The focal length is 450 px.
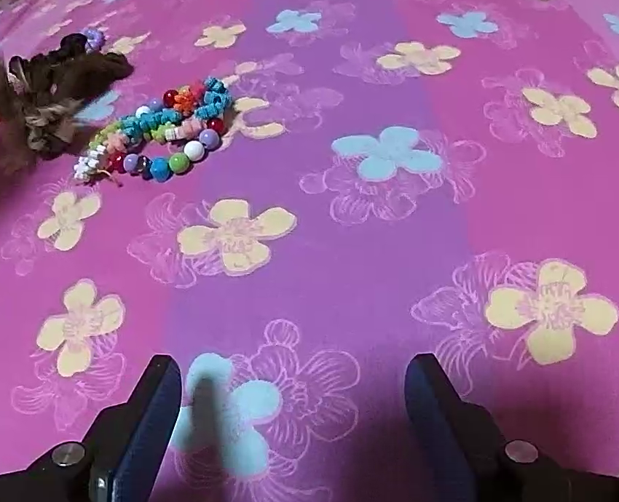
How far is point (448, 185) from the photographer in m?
0.168

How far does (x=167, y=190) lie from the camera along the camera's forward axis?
193mm

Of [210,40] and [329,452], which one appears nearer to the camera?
[329,452]

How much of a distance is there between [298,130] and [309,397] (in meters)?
0.124

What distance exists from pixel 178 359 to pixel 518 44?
0.244 meters

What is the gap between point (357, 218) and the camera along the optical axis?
0.166 metres

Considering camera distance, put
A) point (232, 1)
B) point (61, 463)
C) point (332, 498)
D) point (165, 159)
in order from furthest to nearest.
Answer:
point (232, 1) > point (165, 159) > point (332, 498) > point (61, 463)

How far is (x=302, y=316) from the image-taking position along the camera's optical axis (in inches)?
5.71

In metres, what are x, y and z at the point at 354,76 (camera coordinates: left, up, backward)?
(-0.024, 0.091, -0.223)

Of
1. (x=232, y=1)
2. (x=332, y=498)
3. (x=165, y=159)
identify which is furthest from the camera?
(x=232, y=1)

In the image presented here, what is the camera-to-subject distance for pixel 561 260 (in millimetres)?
140

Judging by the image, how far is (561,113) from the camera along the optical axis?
183 millimetres

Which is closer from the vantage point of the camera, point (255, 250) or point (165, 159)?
point (255, 250)

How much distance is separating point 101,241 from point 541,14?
0.300m

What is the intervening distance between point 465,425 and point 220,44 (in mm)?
273

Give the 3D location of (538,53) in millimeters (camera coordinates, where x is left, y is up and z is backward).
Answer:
(-132, 112, -215)

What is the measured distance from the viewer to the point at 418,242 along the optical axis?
0.507 feet

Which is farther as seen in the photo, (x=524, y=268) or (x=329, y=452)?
(x=524, y=268)

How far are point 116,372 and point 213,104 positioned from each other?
131 millimetres

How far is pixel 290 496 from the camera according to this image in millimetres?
111

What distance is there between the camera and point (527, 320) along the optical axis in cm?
13.0

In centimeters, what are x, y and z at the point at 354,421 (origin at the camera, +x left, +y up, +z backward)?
(-1.3, -4.9, -12.2)

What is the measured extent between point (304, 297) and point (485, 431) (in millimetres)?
80
